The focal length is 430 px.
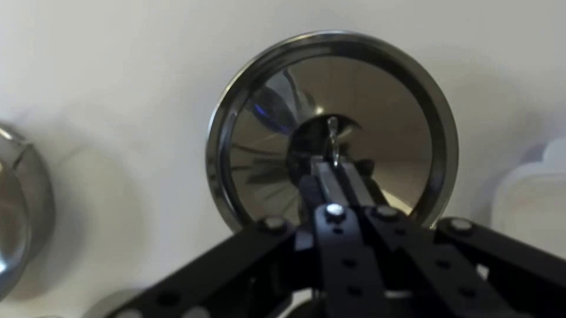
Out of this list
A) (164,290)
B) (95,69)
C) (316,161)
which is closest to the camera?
(164,290)

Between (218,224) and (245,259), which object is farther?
(218,224)

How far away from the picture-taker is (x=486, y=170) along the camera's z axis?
222mm

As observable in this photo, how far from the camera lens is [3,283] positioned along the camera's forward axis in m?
0.203

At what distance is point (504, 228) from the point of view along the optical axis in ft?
0.747

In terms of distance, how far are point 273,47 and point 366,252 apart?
3.93 inches

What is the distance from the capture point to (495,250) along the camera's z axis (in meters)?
0.116

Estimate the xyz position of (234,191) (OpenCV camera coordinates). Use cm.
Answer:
(-2.1, 1.4, 18.3)

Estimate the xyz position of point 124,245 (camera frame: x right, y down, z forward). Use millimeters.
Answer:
(-85, 46, 228)

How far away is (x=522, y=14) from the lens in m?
0.207

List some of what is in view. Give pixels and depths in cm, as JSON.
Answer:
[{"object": "lid", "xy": [395, 104], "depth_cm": 17.6}]

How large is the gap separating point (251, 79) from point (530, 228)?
0.163 metres

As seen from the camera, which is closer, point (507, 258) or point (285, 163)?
point (507, 258)

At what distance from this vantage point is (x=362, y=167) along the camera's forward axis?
0.592 feet

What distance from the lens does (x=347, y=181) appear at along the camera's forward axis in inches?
6.10

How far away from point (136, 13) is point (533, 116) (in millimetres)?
200

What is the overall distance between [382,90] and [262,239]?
0.299 ft

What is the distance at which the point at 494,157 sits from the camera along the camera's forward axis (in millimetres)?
221
